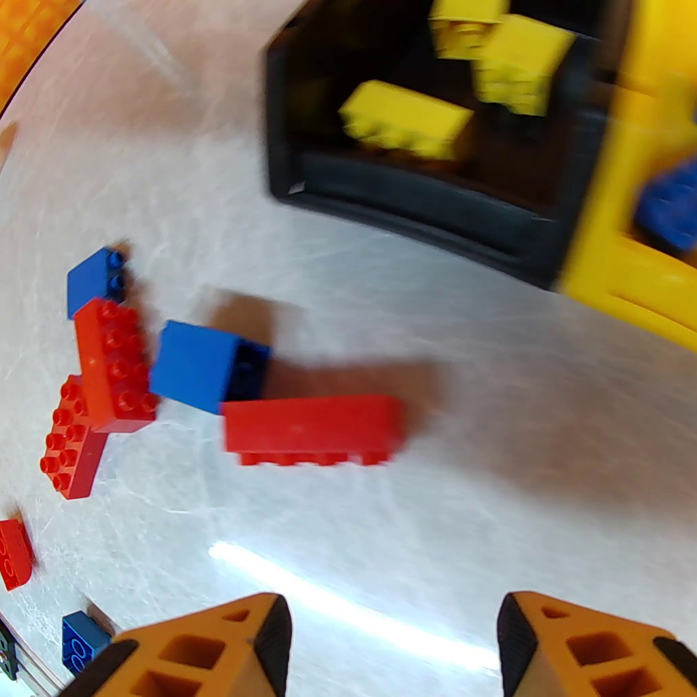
Question: In the camera's image, would moving the blue brick at (204,366) straight to the right head it toward the red lego at (316,429)?
Answer: Yes

Question: To move the view from the red lego at (316,429) over to the blue brick at (204,366), should the camera pan left or right?
Answer: Left

